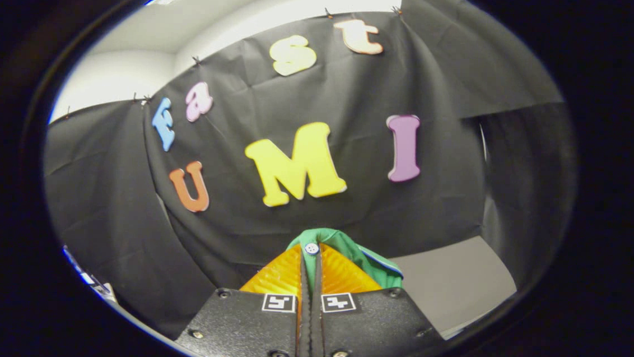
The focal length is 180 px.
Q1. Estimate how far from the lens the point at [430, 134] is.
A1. Somewhere near 23.3 inches.

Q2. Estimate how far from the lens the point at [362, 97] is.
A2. Somewhere near 23.7 inches.

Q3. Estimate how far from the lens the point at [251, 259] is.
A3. Somewhere near 34.0 inches.

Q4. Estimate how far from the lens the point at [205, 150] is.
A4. Somewhere near 30.4 inches.

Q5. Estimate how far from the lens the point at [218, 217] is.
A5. Somewhere near 32.3 inches.

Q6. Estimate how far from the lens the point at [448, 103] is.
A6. Somewhere near 20.2 inches.

